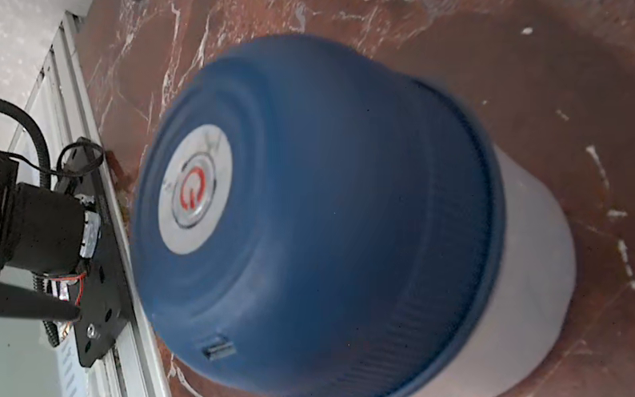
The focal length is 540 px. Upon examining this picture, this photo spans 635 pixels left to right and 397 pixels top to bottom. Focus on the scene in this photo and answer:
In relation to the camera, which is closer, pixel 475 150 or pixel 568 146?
pixel 475 150

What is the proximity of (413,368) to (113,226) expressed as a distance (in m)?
0.32

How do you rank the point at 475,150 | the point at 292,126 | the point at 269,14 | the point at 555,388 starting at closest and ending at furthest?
the point at 292,126 < the point at 475,150 < the point at 555,388 < the point at 269,14

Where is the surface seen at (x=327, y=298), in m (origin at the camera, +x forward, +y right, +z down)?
(0.109, 0.001, 0.019)

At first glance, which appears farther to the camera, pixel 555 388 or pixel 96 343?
pixel 96 343

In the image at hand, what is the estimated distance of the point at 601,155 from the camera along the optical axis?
18.8 cm

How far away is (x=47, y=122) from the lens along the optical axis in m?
0.58

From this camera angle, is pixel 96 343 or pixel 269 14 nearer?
pixel 269 14

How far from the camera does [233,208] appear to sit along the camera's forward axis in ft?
0.38

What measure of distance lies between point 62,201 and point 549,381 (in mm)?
344

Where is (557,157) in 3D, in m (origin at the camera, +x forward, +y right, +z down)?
(0.196, 0.073, -0.010)

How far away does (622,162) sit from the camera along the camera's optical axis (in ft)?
0.60

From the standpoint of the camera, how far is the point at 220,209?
0.387ft

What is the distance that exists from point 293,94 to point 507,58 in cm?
12.5

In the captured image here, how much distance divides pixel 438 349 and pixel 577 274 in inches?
2.79

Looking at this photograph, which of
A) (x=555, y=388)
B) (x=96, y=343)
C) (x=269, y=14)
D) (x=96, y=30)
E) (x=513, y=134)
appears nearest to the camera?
(x=555, y=388)

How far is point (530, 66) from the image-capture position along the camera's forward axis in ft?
0.69

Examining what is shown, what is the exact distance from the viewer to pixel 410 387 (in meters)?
0.14

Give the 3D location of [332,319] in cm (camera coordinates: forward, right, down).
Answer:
(11.1, 0.2, 2.3)

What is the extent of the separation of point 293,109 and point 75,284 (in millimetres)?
356

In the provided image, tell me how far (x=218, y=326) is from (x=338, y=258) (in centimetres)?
3.0

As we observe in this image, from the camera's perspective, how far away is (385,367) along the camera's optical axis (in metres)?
0.13

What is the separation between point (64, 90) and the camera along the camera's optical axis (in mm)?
561
